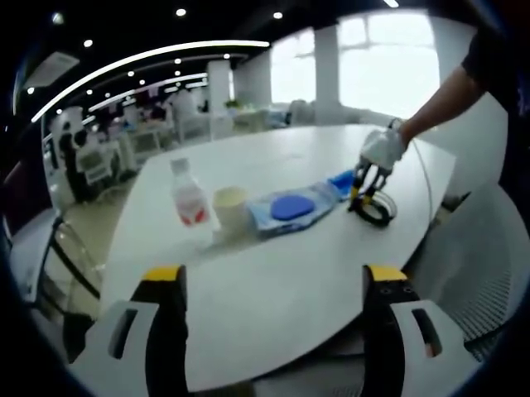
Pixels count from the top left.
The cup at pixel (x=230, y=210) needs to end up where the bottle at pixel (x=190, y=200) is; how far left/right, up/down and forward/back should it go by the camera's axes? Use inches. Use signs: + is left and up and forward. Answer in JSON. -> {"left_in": 2.3, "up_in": 0.7, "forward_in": -1.6}
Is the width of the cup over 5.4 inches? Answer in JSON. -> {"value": false}
